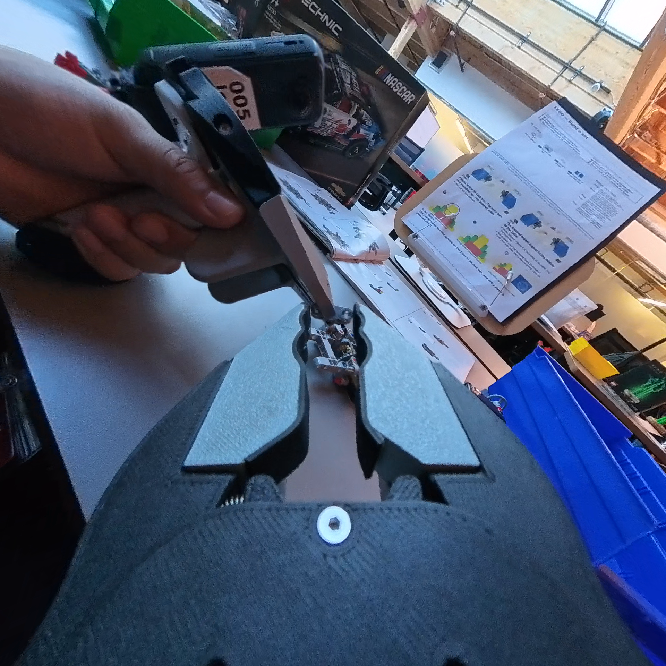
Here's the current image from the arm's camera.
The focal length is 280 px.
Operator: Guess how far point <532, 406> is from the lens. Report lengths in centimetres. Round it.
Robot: I'd say 37 centimetres.
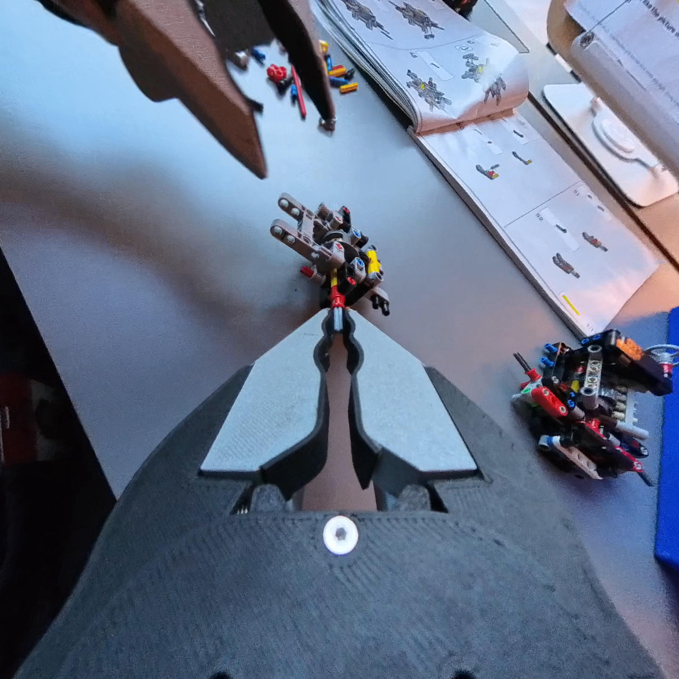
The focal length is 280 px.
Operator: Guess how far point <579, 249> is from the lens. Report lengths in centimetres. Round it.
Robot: I'd say 30 centimetres.
